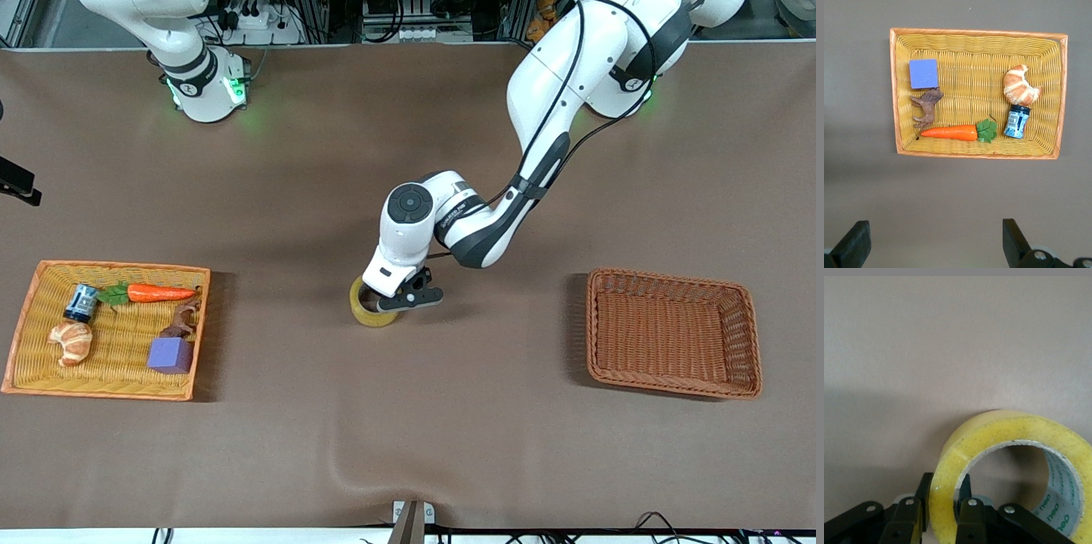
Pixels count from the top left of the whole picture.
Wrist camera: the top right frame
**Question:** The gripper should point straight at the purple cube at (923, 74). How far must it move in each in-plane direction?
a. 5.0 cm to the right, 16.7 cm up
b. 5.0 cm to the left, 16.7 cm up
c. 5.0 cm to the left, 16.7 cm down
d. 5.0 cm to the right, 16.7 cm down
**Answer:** b

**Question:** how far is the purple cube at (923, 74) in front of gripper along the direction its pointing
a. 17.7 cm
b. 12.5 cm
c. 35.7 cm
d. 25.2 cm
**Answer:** c

